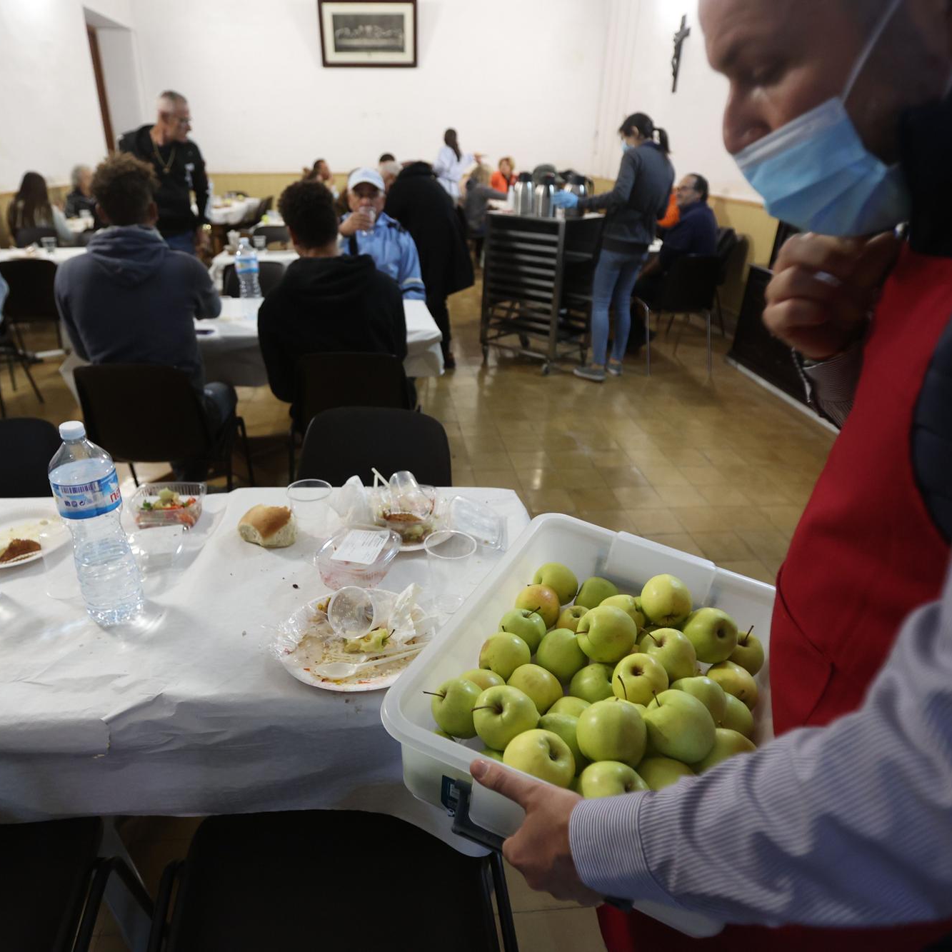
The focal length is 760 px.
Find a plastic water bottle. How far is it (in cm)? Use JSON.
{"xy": [96, 526], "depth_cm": 122.3}
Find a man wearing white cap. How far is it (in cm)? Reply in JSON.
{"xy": [380, 233], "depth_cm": 309.2}
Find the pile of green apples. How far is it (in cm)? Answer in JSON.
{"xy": [607, 685], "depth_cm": 97.8}
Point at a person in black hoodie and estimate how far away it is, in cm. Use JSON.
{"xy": [138, 291], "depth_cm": 214.2}
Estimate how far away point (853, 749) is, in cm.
61.7
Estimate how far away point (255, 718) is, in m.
1.027
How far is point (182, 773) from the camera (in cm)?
106.5
